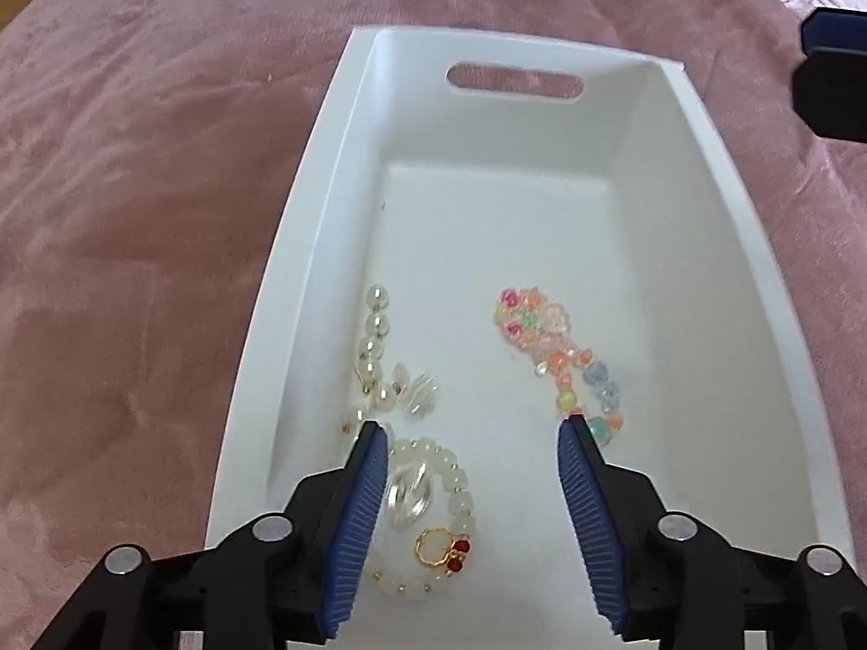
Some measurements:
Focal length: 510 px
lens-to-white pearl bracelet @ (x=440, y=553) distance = 8 in
